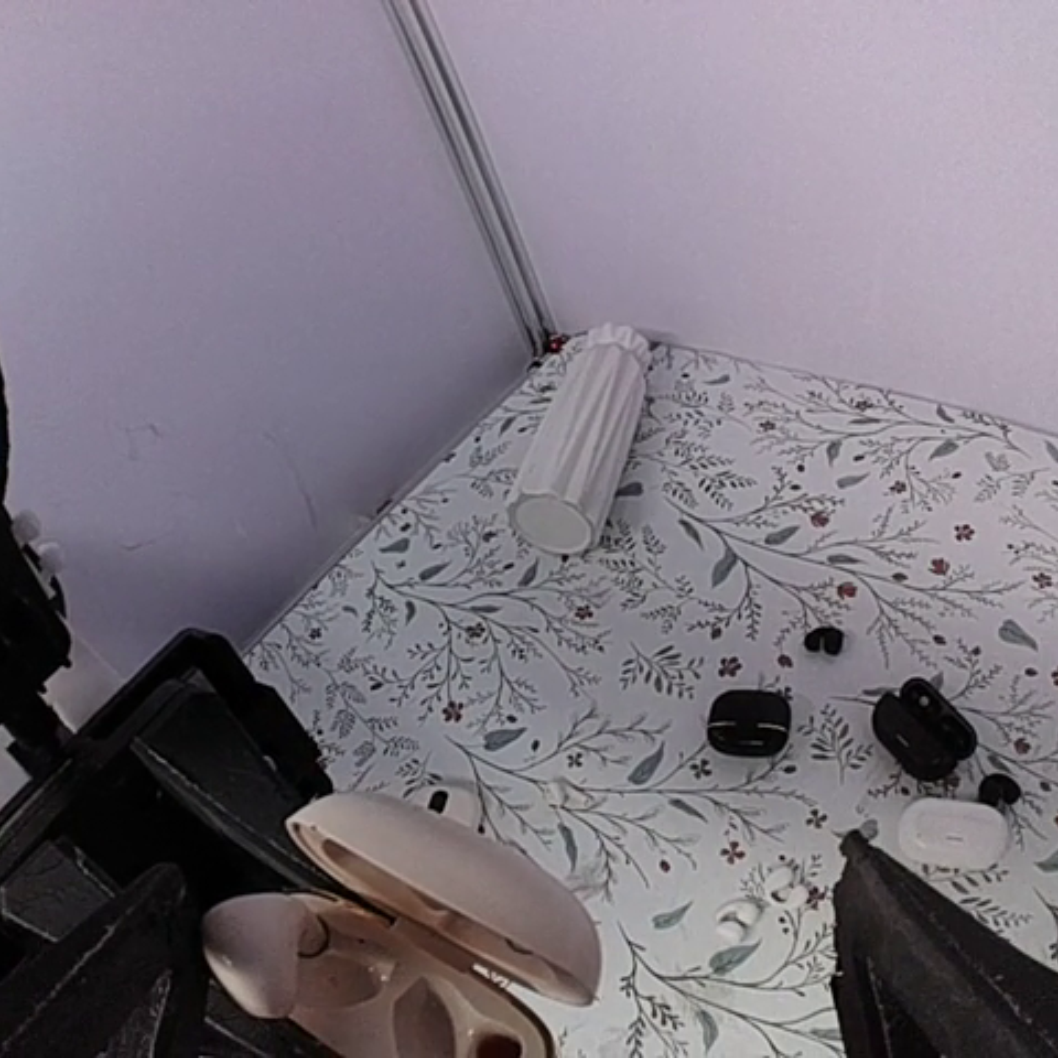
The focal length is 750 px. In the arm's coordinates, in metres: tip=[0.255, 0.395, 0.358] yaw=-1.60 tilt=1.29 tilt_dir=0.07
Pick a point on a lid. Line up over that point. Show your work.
Lid: at (433, 871)
Going straight down, the gripper lands at: (517, 909)
Error right in the image ≈ -0.009 m
Error up in the image ≈ 0.005 m
Image right, in the arm's axes = (cos(yaw), sin(yaw)) = (cos(-1.60), sin(-1.60)) = (-0.029, -1.000)
Image up, in the arm's axes = (-sin(yaw), cos(yaw)) = (1.000, -0.029)
Move = error right × image right + error up × image up = -0.009 × (-0.029, -1.000) + 0.005 × (1.000, -0.029) = (0.005, 0.009) m
New position = tip + move = (0.255, 0.395) + (0.005, 0.009) = (0.260, 0.404) m
Length of the move = √(0.005² + 0.009²) = 0.010 m
Lined up before moving (within 0.02 m)? 0.010 < 0.02, so yes
